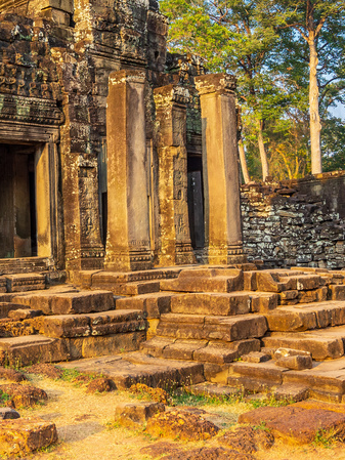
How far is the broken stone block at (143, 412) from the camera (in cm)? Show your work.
Opposite edges: (114, 411), (165, 410)
Real size ≈ 37.9 cm
Size in pixels = √((165 − 114)² + (411 − 410)²) = 51 px
Focal length ≈ 770 px
Depth = focal length × real size ÷ size in pixels = 770 × 37.9 ÷ 51 = 572.2 cm
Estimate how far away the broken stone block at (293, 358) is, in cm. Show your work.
Opposite edges: (273, 356), (312, 361)
Real size ≈ 37.1 cm
Size in pixels = √((312 − 273)² + (361 − 356)²) = 39 px
Depth = focal length × real size ÷ size in pixels = 770 × 37.1 ÷ 39 = 732.5 cm
